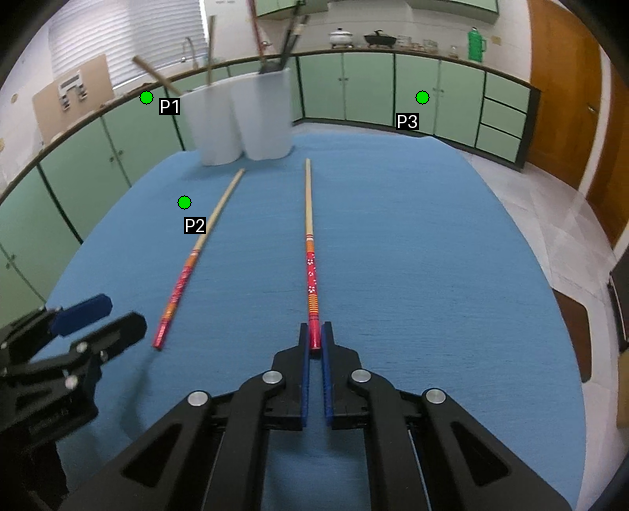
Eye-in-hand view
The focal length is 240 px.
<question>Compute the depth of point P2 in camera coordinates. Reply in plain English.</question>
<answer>Point P2 sits about 25.2 cm away.</answer>
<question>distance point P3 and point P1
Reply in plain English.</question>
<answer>Approximately 194.9 cm.</answer>
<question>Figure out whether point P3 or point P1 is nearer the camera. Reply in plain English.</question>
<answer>That would be point P1.</answer>
